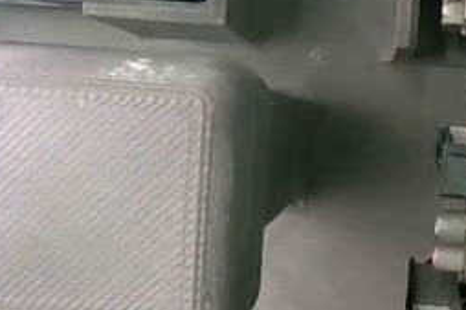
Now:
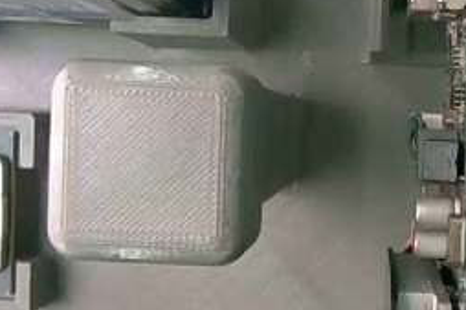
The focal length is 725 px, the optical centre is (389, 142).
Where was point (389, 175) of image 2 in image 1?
[406, 190]
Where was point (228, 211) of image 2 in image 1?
[209, 264]
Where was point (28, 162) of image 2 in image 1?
out of view
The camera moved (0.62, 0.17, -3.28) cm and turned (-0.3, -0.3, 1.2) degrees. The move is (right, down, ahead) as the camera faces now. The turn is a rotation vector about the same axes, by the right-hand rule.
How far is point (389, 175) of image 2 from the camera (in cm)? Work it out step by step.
Same point in image 1: (406, 190)
Lens distortion: small
Without the rotation = (406, 190) rotated by (0.3, 0.3, -1.2) degrees = (411, 186)
Disparity in x = 411 − 389 = 22 px
Pixels from centre = 411 − 389 = 22 px
Depth = (focal length × move right − pixels from centre × move ahead) / disparity = (725 × 0.62 − 22 × (-3.28)) / 22 = (449.5 − (-72.16)) / 22 = 521.66 / 22 = 23.7 cm
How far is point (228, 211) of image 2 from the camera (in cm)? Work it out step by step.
Same point in image 1: (209, 264)
Lens distortion: small
Without the rotation = (209, 264) rotated by (0.3, 0.3, -1.2) degrees = (216, 264)
Disparity in y = 264 − 211 = 53 px
Pixels from centre = 264 − 142 = 122 px
Depth = (focal length × move down − pixels from centre × move ahead) / disparity = (725 × 0.17 − 122 × (-3.28)) / 53 = (123.25 − (-400.16)) / 53 = 523.41 / 53 = 9.9 cm
